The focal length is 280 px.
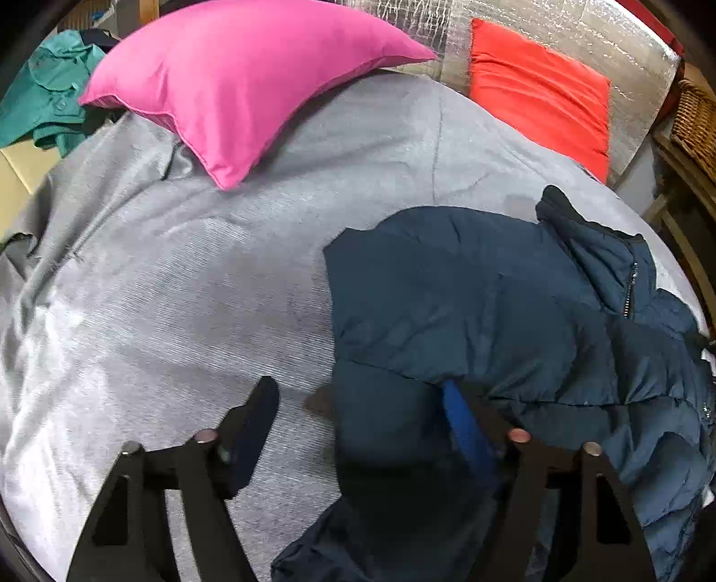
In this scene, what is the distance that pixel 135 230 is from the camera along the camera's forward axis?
0.19 meters

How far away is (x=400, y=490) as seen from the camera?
0.267 feet

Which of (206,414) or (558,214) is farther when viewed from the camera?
(558,214)

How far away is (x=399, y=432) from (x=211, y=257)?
0.15 metres

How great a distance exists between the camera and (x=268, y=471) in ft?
0.33

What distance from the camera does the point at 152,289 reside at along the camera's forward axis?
14.9cm

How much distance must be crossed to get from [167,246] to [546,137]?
24.59 inches

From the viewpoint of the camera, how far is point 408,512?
0.07m

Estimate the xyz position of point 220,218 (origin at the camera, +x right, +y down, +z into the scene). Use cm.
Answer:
(-10.1, -5.5, 18.4)

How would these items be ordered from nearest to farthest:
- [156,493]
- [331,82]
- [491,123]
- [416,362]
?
[156,493]
[416,362]
[331,82]
[491,123]

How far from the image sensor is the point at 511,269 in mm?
156

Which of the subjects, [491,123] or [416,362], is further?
[491,123]

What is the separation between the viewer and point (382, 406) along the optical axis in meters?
0.10

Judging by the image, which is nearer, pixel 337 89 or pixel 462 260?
pixel 462 260

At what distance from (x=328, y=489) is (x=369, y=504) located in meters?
0.03

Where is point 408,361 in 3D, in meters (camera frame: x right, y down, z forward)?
(0.020, 0.028, 0.107)

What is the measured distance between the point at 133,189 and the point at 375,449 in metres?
0.33

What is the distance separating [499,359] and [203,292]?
164mm

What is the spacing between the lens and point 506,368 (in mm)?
104

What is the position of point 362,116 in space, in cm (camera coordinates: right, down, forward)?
(0.5, -19.4, 26.5)

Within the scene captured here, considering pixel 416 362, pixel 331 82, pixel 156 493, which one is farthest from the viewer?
pixel 331 82

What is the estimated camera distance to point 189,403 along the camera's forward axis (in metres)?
0.11

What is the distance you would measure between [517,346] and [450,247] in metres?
0.07
